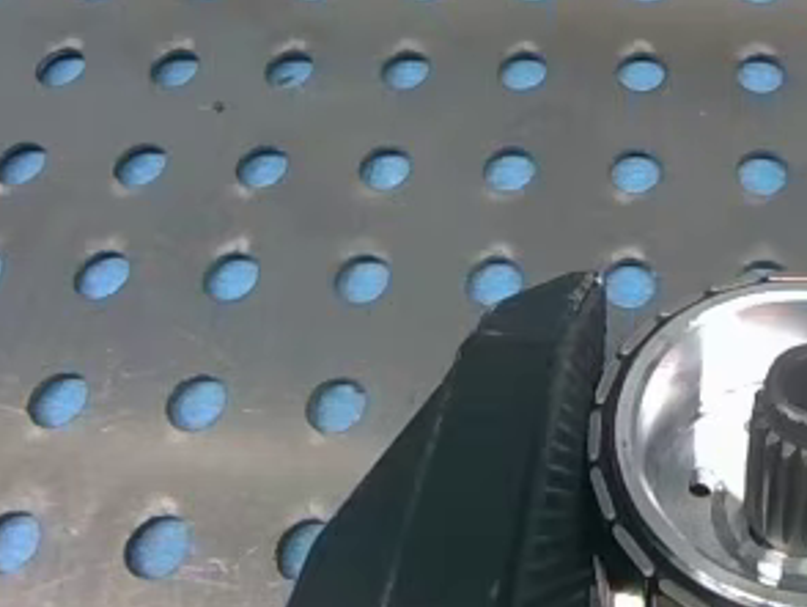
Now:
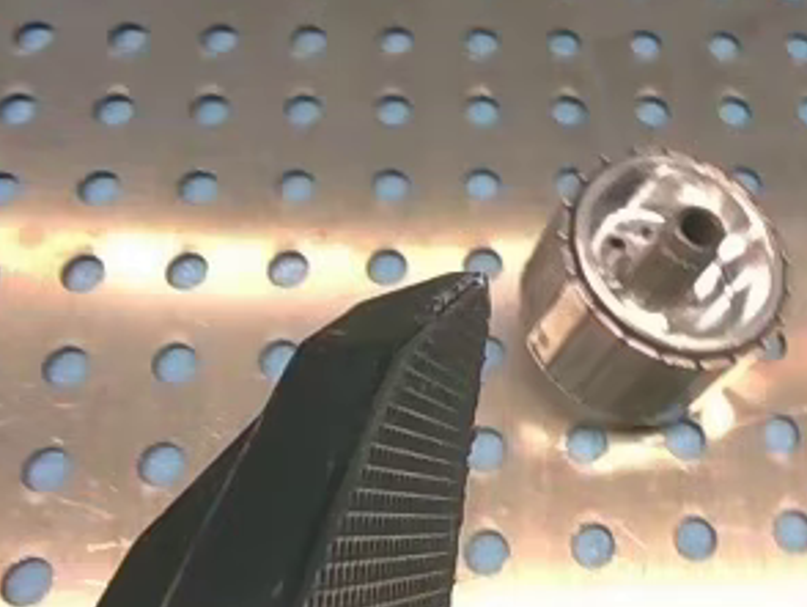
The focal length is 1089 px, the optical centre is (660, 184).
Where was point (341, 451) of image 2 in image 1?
on the gripper
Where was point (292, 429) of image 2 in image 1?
on the gripper
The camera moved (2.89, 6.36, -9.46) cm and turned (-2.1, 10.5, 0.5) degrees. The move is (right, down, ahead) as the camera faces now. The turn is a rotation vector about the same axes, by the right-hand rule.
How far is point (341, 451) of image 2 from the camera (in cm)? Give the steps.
Match in image 1: it moves with the camera, so can't triangulate
Estimated depth ≈ 7.0 cm
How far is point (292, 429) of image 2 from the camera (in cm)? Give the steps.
Match in image 1: it moves with the camera, so can't triangulate
Estimated depth ≈ 7.2 cm
